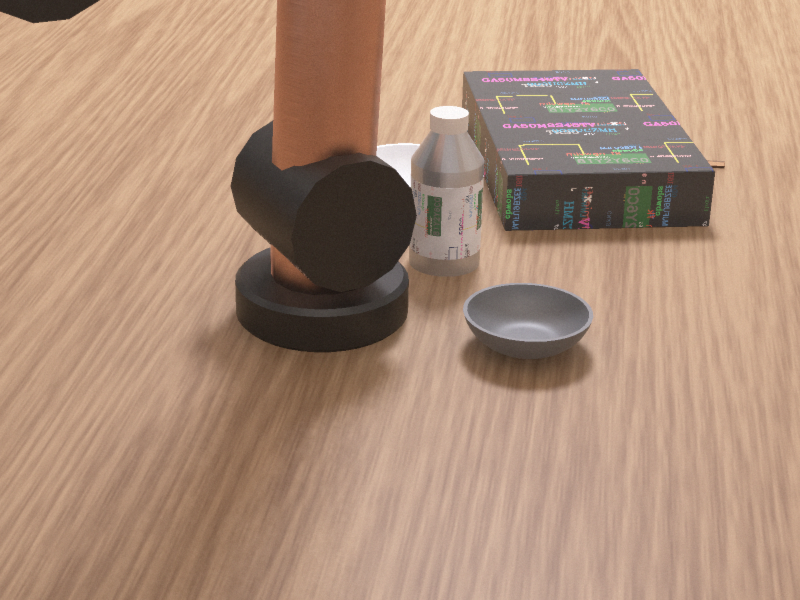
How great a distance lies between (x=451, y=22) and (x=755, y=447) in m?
0.978

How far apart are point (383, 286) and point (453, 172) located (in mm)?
119

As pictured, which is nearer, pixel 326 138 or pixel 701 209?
pixel 326 138

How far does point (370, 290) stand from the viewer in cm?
114.9

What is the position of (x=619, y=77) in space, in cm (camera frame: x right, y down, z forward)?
(21.7, -22.0, 155.0)

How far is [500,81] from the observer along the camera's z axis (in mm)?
1532

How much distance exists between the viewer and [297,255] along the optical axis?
3.584 feet

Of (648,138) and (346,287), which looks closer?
(346,287)

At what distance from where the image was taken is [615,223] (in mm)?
1343

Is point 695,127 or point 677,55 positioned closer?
point 695,127

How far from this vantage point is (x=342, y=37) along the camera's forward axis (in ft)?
3.476

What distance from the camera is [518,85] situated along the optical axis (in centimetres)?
152.2

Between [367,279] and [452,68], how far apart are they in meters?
0.653

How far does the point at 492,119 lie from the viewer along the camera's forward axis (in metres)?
1.434

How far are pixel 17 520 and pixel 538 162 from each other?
0.587 metres

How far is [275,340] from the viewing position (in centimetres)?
113.6

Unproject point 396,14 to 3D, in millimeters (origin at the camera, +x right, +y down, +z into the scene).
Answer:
(-4, -350, 1917)
